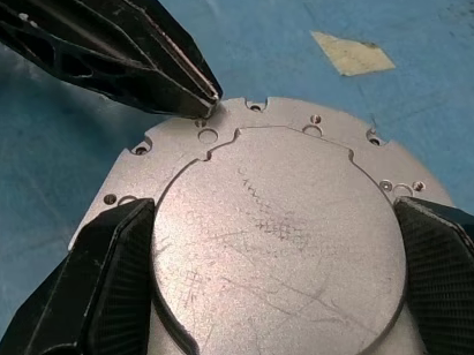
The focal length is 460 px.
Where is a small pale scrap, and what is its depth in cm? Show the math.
Pixel: (352, 57)
Opposite edges: (325, 52), (393, 67)
Apparent size = sqrt((393 - 325)^2 + (67 - 52)^2) = 70 px
Actual size ≈ 2.9 cm
Distance from the camera = focal length * actual size / apparent size = 460 * 2.9 / 70 = 19.1 cm
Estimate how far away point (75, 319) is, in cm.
6.3
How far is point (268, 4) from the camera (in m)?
0.20
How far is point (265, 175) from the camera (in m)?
0.11
